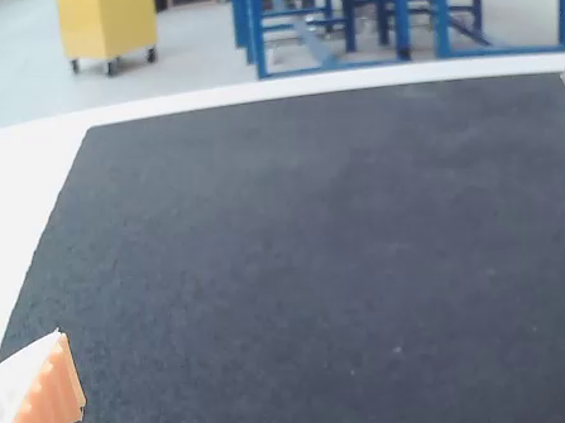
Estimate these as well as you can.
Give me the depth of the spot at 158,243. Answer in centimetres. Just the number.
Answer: 52.6
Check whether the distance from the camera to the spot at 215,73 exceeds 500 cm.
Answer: Nope
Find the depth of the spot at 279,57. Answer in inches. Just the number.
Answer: 116.7
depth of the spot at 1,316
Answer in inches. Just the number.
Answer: 18.3
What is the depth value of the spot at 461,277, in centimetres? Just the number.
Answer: 44.0
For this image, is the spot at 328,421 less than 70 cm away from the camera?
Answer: Yep
